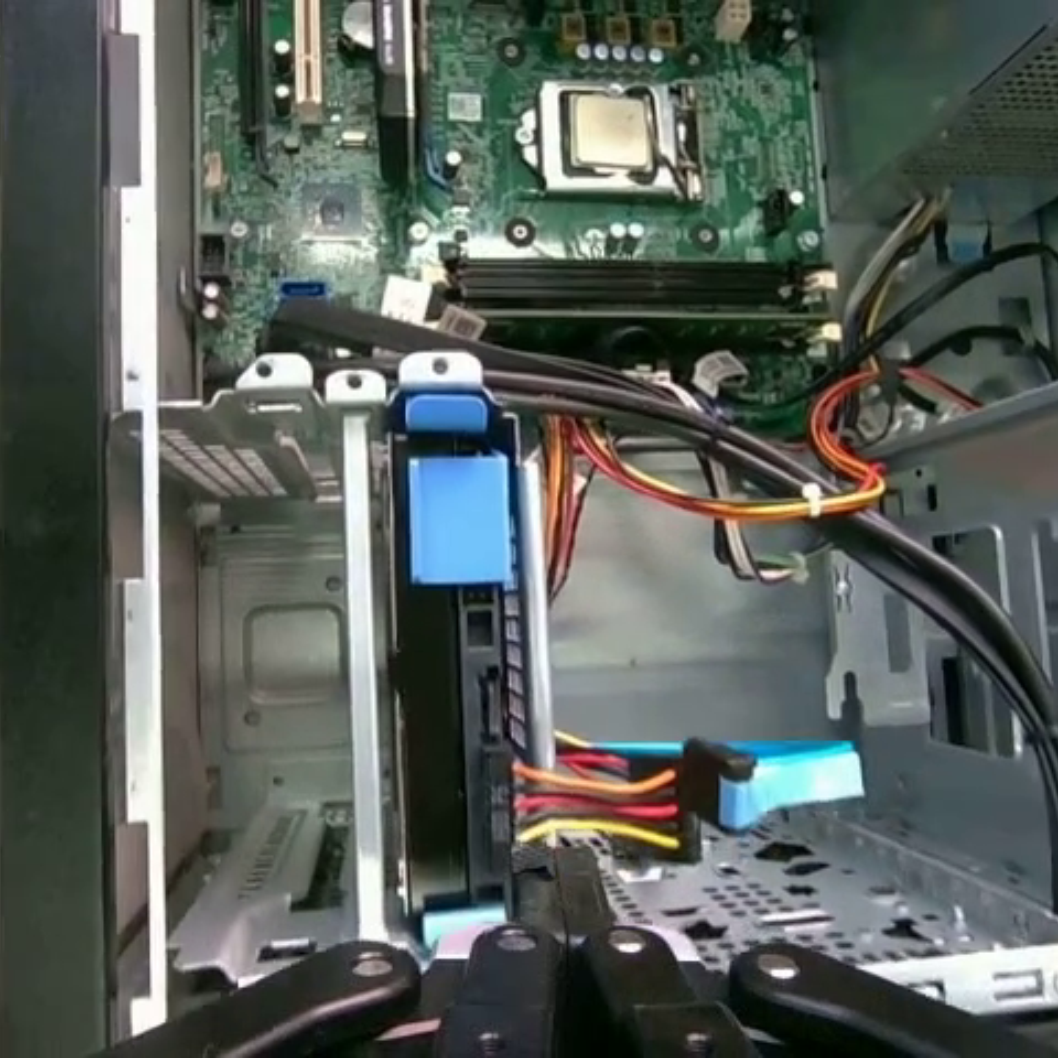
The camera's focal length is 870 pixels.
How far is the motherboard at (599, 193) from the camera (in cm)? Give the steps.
Real size ≈ 24.4 cm
Edge pixels: (199, 193), (818, 193)
Size in the image = 818 - 199 = 619 px
Distance from the camera = focal length × real size / size in the image = 870 × 24.4 / 619 = 34.3 cm
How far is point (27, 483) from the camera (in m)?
0.154
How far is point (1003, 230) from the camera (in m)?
0.374
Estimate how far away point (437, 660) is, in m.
0.182
